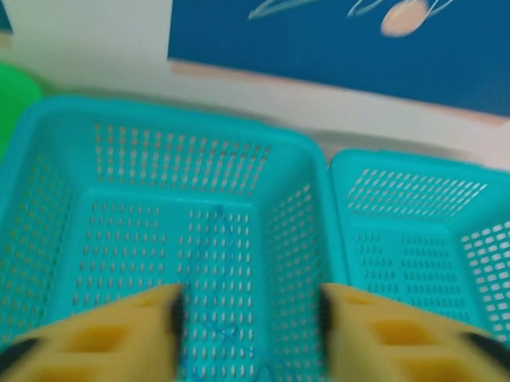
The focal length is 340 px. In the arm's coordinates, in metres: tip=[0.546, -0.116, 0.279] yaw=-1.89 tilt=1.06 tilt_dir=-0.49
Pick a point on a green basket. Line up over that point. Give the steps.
Green basket: pixel (3, 90)
Spot straight below the gripper: (170, 367)
Offset right in the image ≈ -0.179 m
Offset up in the image ≈ 0.206 m
Image right, in the arm's axes = (cos(yaw), sin(yaw)) = (cos(-1.89), sin(-1.89)) = (-0.314, -0.949)
Image up, in the arm's axes = (-sin(yaw), cos(yaw)) = (0.949, -0.314)
Move = offset right · image right + offset up · image up = -0.179 · (-0.314, -0.949) + 0.206 · (0.949, -0.314) = (0.252, 0.105) m
Target = tip + move = (0.546, -0.116) + (0.252, 0.105) = (0.798, -0.011) m
Distance to move = √(0.252² + 0.105²) = 0.273 m
Already lined up (within 0.02 m)? 0.273 ≥ 0.02, so no
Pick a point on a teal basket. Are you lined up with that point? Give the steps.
Teal basket: pixel (118, 200)
Spot straight below the gripper: (170, 367)
Offset right in the image ≈ -0.071 m
Offset up in the image ≈ 0.150 m
Image right, in the arm's axes = (cos(yaw), sin(yaw)) = (cos(-1.89), sin(-1.89)) = (-0.314, -0.949)
Image up, in the arm's axes = (-sin(yaw), cos(yaw)) = (0.949, -0.314)
Move = offset right · image right + offset up · image up = -0.071 · (-0.314, -0.949) + 0.150 · (0.949, -0.314) = (0.165, 0.020) m
Target = tip + move = (0.546, -0.116) + (0.165, 0.020) = (0.711, -0.096) m
Distance to move = √(0.165² + 0.020²) = 0.166 m
Lined up (within 0.02 m)? 0.166 ≥ 0.02, so no
